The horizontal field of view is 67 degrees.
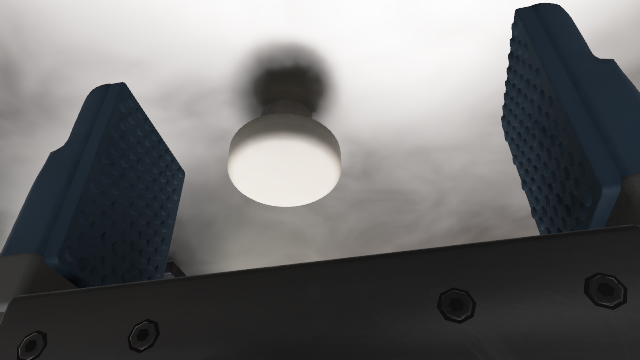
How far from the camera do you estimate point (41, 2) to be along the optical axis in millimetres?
175

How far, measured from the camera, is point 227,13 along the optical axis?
7.08 inches

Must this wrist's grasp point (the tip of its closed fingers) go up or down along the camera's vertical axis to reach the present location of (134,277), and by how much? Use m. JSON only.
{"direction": "down", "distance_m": 0.044}

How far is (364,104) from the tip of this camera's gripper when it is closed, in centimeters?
9.0

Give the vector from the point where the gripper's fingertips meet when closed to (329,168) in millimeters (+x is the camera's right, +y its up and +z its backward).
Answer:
(3, -16, -68)

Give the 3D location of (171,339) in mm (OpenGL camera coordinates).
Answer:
(-21, -22, -67)

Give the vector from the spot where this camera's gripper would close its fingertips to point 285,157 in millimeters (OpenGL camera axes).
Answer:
(-15, -12, -62)

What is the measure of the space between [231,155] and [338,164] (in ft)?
0.14

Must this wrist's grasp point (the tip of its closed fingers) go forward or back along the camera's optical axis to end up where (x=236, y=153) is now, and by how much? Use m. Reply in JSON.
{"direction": "forward", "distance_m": 0.061}

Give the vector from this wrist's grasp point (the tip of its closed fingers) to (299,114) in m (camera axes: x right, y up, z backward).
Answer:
(-0.010, 0.008, -0.082)

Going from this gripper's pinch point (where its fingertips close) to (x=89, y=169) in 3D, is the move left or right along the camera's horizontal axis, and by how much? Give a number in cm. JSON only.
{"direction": "left", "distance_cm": 5.0}

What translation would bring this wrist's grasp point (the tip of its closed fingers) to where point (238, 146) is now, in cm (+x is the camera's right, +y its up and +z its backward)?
(-3.3, -0.7, -6.0)

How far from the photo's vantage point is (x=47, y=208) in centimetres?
9.7

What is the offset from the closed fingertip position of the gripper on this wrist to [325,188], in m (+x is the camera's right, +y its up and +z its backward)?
(0.002, -0.024, -0.078)

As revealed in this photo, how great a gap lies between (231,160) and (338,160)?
0.04 m

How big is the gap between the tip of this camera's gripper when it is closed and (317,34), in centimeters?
6.8

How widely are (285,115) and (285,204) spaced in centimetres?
4.5

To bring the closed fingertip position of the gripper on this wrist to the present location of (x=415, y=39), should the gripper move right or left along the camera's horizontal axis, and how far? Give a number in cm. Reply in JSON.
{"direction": "right", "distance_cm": 3.7}

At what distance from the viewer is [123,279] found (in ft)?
0.36

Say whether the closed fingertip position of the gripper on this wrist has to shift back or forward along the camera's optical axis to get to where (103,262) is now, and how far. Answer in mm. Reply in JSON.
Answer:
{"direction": "back", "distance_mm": 27}
